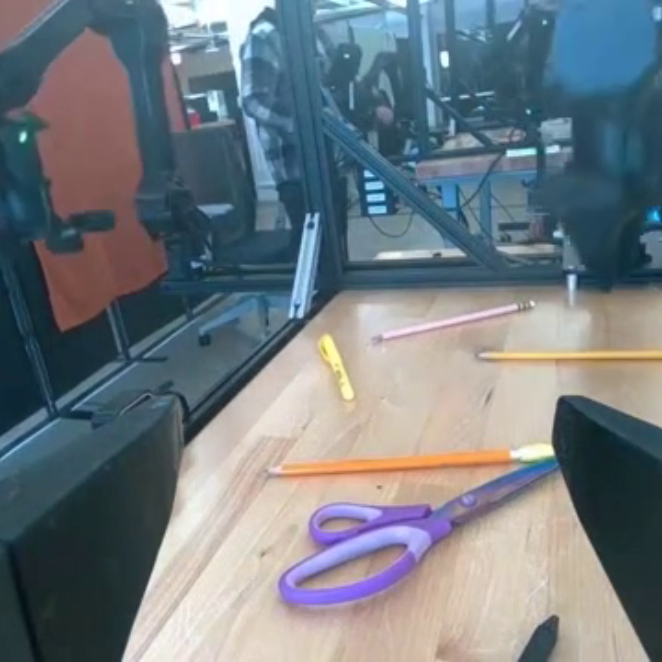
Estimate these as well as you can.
So is the purple scissors seen at [377, 543] left of the fingers, or right of them?
right
Report the purple scissors seen at [377, 543]'s offset above or below the gripper's aim line in the tool frame.
down: 17.7 centimetres
If the end effector travels 8 centimetres straight along where it's pointed, does it stop short of the purple scissors seen at [377, 543]?
yes
